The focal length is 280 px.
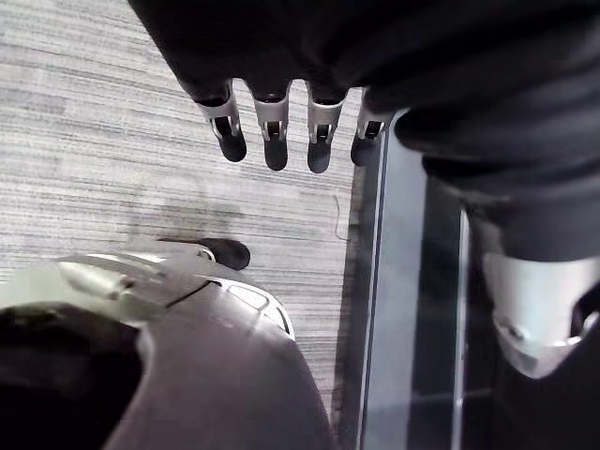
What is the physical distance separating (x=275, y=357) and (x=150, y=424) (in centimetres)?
5.5

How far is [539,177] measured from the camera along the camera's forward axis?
0.205 feet

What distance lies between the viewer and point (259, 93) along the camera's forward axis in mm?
103

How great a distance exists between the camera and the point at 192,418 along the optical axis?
0.088 meters

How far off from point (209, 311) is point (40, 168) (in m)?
0.553

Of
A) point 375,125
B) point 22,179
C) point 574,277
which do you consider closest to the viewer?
point 574,277

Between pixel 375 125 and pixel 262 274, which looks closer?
pixel 375 125

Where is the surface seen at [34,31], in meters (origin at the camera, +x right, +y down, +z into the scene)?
(-0.468, -0.345, 0.475)

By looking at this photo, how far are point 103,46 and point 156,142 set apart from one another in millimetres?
183

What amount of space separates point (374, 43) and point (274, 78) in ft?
0.113

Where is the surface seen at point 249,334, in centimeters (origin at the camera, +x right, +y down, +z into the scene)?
(-2.8, 4.7, 13.5)

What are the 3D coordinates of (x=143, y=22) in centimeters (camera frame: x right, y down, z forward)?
(-3.8, -4.9, 6.6)

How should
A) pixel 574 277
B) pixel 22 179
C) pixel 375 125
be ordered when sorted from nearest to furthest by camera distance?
1. pixel 574 277
2. pixel 375 125
3. pixel 22 179

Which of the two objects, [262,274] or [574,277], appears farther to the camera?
[262,274]

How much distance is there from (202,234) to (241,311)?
0.441m

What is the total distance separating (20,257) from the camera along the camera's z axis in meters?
0.485

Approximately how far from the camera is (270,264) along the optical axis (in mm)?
600

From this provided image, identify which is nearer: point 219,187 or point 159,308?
point 159,308

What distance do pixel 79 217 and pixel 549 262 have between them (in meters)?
0.637

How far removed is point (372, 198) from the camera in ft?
1.830

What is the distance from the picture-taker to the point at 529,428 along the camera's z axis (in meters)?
0.522

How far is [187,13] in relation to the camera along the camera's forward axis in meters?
0.062

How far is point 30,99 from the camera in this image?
1.564ft
